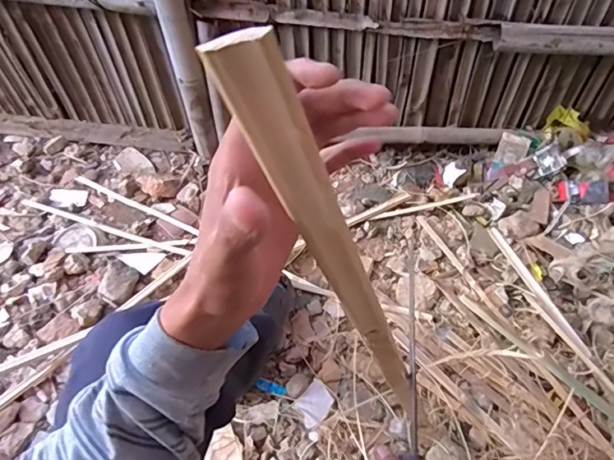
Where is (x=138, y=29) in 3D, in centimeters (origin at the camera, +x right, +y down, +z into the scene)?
(-42.1, -50.2, 119.1)

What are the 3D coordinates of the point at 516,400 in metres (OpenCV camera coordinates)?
(0.409, 0.333, 0.895)

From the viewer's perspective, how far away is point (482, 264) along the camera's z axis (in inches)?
43.66

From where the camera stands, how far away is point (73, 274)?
1.163m

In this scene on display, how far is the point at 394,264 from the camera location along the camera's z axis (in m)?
1.138

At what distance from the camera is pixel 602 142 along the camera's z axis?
1.249 metres

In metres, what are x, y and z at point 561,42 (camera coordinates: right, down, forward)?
(0.582, -0.429, 1.044)

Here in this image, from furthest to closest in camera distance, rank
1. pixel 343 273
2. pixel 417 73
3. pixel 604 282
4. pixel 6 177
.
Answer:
pixel 6 177
pixel 417 73
pixel 604 282
pixel 343 273

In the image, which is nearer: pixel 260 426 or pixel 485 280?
pixel 260 426

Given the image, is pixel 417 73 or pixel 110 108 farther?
pixel 110 108

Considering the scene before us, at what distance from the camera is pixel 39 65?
53.25 inches

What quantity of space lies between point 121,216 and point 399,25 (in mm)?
876

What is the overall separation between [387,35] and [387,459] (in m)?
0.936

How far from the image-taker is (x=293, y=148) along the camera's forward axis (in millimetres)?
209

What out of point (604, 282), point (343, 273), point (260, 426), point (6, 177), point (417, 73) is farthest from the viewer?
point (6, 177)

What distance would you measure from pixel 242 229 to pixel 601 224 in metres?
1.181

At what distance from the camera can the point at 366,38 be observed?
111.3 centimetres

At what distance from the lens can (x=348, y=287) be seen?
335 millimetres

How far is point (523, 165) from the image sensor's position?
4.153ft

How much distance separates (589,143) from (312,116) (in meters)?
1.260

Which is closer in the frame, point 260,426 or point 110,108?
point 260,426

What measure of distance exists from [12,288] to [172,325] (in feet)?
3.534

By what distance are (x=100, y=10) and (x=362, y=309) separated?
1.099 m
